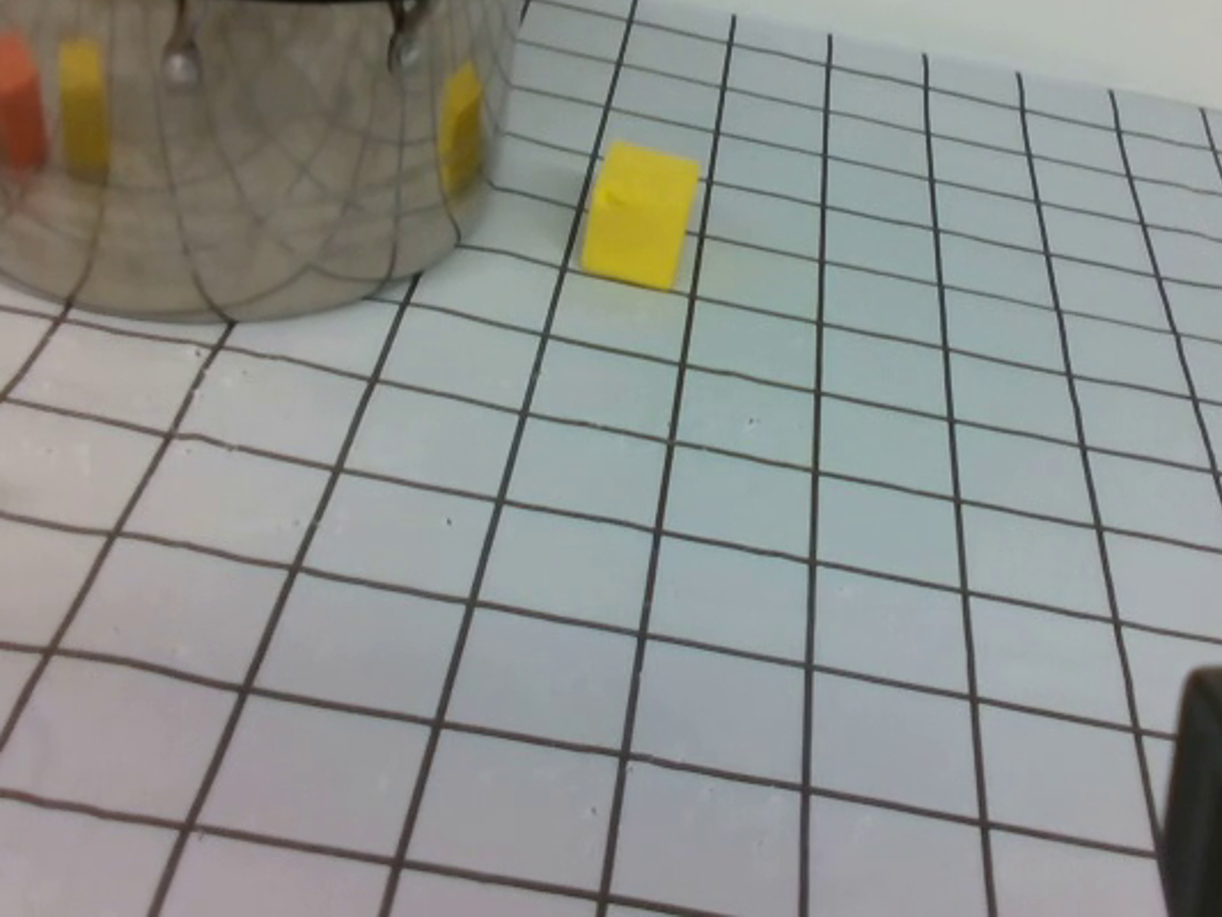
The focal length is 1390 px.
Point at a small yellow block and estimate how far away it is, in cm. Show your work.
Pixel: (640, 212)
Edge pixels: (623, 280), (653, 151)
Size in the image = √((653 − 623)² + (280 − 151)²) = 132 px
Actual size ≈ 5.6 cm
Distance from the camera = focal length × actual size / size in the image = 1390 × 5.6 / 132 = 59.0 cm
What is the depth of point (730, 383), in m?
0.551
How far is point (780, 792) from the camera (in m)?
0.414
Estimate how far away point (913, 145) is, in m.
0.726
